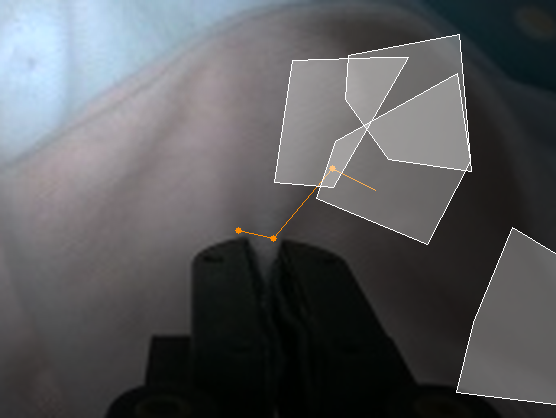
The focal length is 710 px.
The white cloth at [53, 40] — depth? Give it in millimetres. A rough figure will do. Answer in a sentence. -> In camera coordinates, the white cloth at [53, 40] has a depth of 126 millimetres.
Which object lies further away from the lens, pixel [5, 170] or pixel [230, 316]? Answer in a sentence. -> In this photo, of pixel [5, 170] and pixel [230, 316], the more distant one is pixel [5, 170].
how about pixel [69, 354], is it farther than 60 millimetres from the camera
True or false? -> True.
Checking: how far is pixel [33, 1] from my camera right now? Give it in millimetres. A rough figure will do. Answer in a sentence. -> The z-distance from the camera to pixel [33, 1] is 126 millimetres.
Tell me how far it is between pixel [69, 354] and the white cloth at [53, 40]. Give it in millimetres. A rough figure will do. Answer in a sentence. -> The Euclidean distance from pixel [69, 354] to the white cloth at [53, 40] measures 57 millimetres.
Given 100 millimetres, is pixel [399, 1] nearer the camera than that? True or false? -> False.
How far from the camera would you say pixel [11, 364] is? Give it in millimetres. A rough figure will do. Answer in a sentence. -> Looking through the camera, pixel [11, 364] is about 119 millimetres away.
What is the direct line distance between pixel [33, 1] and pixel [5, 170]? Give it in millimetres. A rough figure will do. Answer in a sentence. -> The distance from pixel [33, 1] to pixel [5, 170] is 33 millimetres.
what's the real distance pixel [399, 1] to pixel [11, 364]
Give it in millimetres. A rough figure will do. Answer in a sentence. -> The vector from pixel [399, 1] to pixel [11, 364] has a length of 108 millimetres.
